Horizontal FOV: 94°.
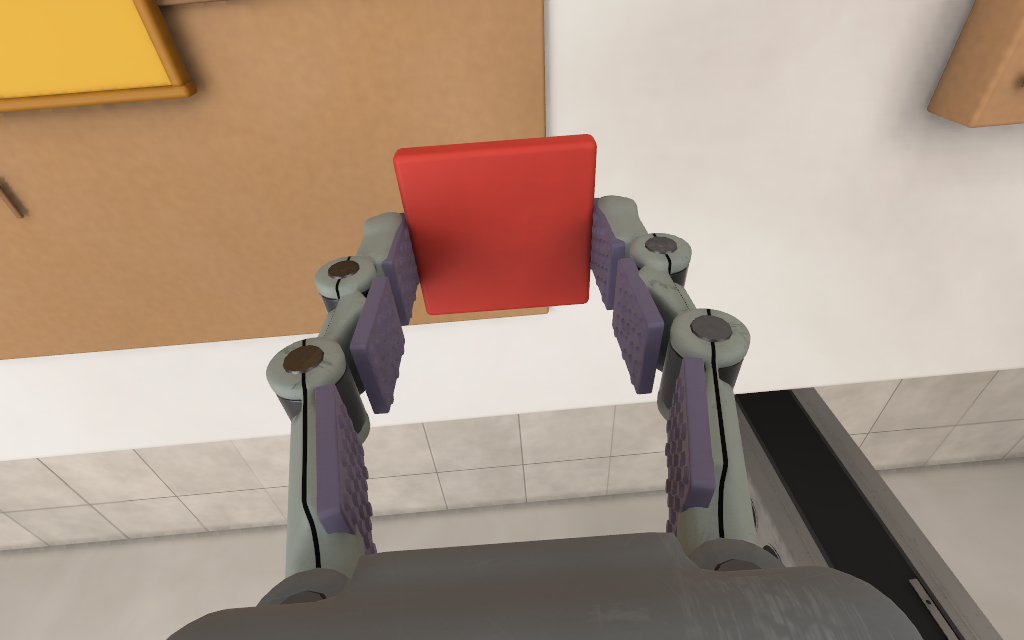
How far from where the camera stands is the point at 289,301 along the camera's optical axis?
0.276m

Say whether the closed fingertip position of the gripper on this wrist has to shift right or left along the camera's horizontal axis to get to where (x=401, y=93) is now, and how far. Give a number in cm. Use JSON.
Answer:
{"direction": "left", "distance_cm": 4.6}

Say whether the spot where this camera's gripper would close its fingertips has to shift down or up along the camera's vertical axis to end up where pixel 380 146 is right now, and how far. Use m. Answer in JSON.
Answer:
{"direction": "up", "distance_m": 0.065}

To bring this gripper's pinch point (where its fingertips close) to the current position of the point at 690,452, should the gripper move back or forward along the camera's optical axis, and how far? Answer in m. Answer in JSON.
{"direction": "back", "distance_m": 0.064}

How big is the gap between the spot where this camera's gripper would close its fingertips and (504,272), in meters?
0.012

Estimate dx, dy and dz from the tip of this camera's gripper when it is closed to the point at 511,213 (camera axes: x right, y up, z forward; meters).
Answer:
(0.002, 0.015, -0.001)

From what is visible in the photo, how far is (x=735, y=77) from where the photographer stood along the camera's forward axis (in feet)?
0.717

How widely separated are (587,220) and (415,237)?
0.167 ft

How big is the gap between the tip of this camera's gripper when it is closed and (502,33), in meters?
0.119

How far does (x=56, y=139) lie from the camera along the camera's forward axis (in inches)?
8.44

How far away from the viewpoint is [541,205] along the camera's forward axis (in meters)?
0.137

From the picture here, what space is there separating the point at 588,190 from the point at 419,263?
0.055m

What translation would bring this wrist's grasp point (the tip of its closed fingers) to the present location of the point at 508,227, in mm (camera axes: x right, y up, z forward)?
(1, 11, 2)

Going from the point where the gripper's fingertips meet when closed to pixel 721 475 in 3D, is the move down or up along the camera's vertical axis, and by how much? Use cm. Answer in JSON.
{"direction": "down", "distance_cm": 4.0}

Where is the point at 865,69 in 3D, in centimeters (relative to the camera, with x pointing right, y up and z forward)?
(16.1, 11.4, 22.0)

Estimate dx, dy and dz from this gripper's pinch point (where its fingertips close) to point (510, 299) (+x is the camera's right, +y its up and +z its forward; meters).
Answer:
(0.002, -0.009, 0.019)

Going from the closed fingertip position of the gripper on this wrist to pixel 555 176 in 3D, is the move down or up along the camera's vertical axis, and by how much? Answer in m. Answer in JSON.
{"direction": "up", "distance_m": 0.024}

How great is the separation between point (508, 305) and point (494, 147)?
0.171ft

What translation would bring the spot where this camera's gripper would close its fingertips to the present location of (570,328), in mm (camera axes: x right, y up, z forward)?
(40, -21, 167)

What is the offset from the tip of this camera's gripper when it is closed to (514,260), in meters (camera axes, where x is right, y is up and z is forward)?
(0.003, 0.003, 0.010)
